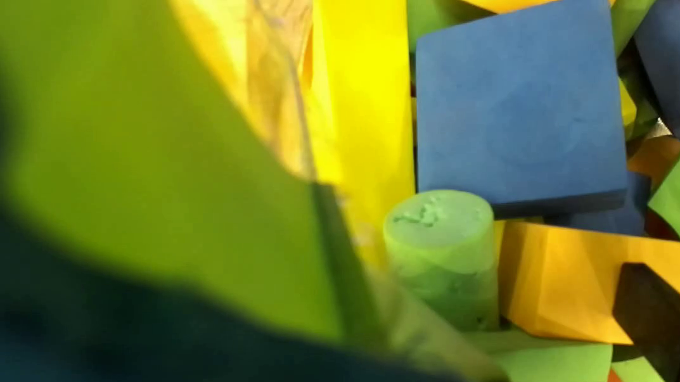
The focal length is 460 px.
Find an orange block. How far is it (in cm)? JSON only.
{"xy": [570, 279], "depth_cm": 16.1}
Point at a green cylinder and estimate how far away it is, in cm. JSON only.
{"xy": [444, 260], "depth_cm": 15.4}
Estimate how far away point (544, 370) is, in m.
0.154
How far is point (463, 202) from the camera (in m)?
0.168
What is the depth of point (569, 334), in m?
0.160
